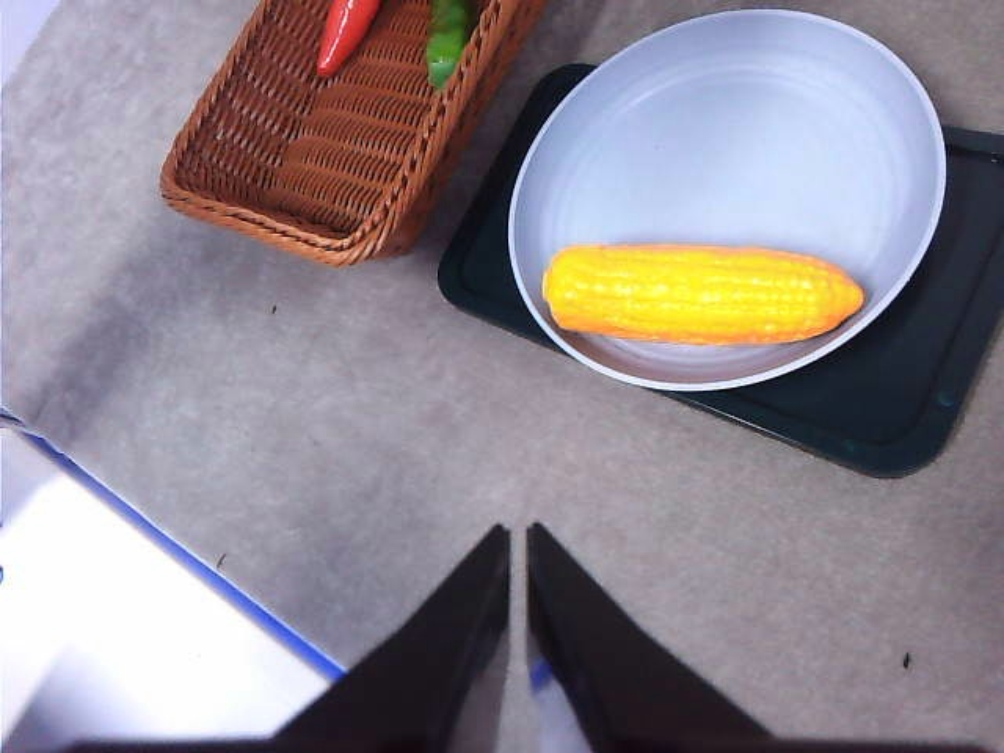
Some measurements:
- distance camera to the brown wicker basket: 467 millimeters
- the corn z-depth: 306 millimeters
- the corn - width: 43 millimeters
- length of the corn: 133 millimeters
